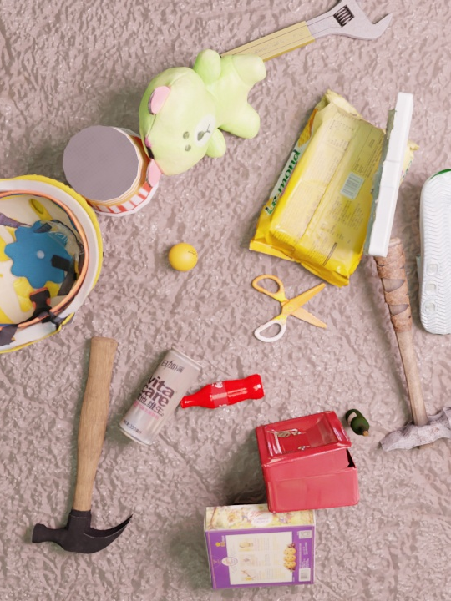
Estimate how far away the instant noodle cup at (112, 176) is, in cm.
101.2
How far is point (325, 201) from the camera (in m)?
1.032
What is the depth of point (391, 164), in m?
0.949
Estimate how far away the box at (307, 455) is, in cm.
105.2
